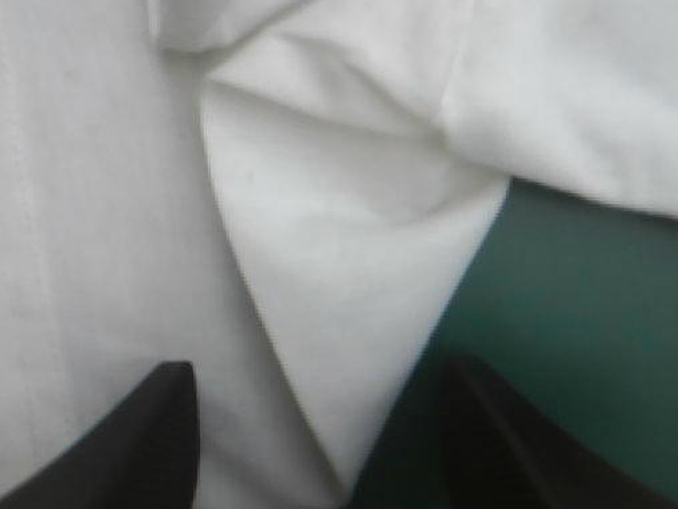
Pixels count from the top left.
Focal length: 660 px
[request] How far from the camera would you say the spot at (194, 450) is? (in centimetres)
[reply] 11.4 cm.
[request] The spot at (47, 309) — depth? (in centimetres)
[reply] 12.4 cm.
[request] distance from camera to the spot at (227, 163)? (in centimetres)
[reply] 11.7 cm.
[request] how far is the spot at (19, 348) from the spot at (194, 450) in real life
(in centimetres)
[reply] 4.0 cm.
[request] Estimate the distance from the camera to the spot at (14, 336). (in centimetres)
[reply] 12.4 cm.
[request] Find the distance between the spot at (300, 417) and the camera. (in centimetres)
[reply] 12.7 cm.
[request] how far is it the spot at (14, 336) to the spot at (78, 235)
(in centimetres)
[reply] 2.3 cm.
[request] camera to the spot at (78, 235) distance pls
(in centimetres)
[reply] 12.2 cm.
